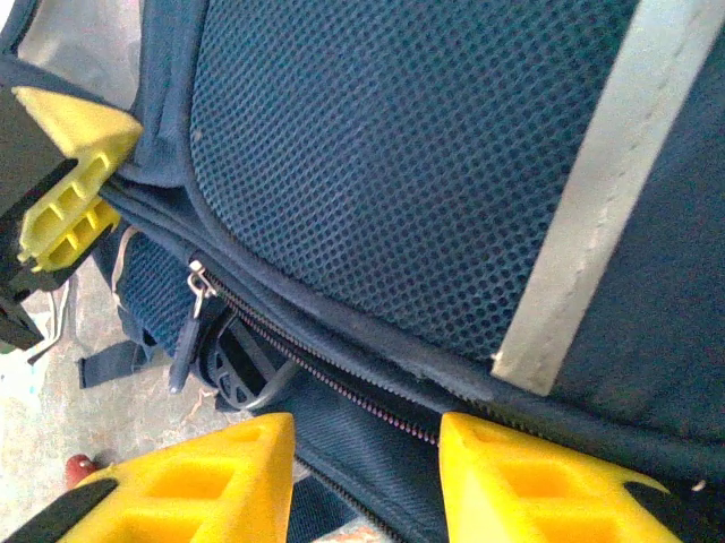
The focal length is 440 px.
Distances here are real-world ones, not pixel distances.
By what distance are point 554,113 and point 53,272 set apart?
179 mm

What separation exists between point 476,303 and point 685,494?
4.6cm

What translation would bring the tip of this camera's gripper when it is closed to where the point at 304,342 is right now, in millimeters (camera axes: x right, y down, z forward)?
(-16, -17, 14)

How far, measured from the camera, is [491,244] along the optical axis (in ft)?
0.282

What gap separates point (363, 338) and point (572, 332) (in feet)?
0.140

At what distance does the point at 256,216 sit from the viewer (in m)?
0.115

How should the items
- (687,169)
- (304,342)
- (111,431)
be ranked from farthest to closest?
(111,431), (304,342), (687,169)

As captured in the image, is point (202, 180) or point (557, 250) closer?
point (557, 250)

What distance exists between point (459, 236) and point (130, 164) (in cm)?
13.4

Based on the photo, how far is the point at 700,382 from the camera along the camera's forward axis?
0.242ft

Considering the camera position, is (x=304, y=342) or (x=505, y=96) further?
(x=304, y=342)

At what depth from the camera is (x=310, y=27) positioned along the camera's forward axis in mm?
102

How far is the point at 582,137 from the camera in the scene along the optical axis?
7.5 centimetres

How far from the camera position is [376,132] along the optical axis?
9.5 centimetres

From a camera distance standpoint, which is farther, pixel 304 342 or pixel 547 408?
pixel 304 342

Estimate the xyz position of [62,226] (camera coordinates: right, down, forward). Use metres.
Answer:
(-0.110, -0.015, 0.158)

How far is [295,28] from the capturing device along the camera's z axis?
10.4 centimetres

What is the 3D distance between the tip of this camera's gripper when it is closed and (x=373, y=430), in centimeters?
2.1

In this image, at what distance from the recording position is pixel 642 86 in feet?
0.228

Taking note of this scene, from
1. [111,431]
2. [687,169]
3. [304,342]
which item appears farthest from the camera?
[111,431]

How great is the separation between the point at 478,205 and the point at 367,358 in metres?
0.042

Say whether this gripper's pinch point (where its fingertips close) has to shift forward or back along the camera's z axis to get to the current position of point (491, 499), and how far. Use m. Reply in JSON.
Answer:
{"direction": "back", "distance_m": 0.034}

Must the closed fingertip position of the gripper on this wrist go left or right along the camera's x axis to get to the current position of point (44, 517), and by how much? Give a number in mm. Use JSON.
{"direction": "left", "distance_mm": 41}

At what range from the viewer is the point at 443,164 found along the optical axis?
89mm

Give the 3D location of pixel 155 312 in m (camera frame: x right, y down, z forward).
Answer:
(-0.082, 0.017, 0.170)

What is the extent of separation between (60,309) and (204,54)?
1.347 feet

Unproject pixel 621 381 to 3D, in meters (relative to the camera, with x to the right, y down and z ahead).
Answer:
(0.045, 0.020, 0.078)
